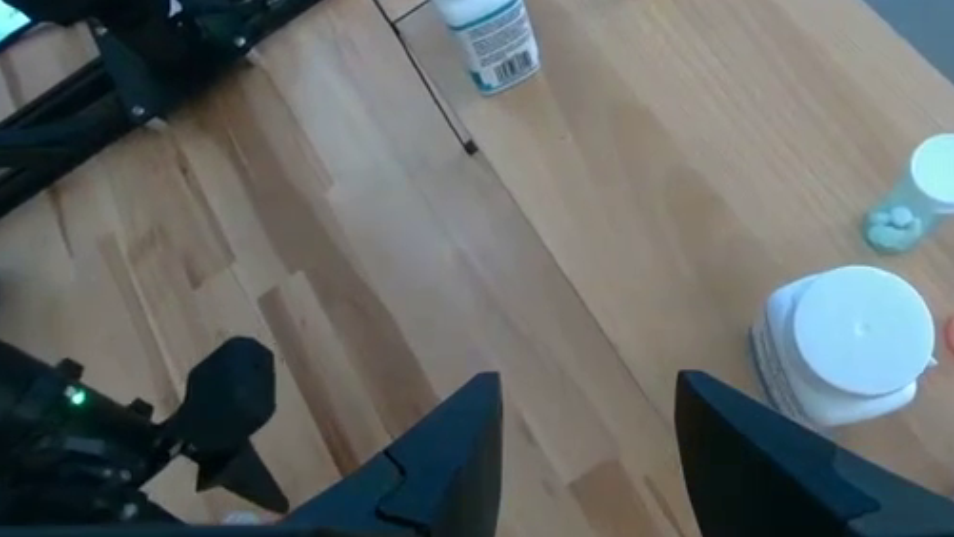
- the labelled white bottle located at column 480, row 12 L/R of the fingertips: left
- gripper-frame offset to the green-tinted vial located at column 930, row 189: right 12.1 cm, up 1.5 cm and forward 11.0 cm
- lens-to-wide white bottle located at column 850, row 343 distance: 18.0 cm
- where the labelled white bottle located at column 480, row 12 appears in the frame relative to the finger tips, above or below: above
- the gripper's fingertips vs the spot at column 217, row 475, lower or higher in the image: higher
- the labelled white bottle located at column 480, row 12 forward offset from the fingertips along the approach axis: 19.5 cm
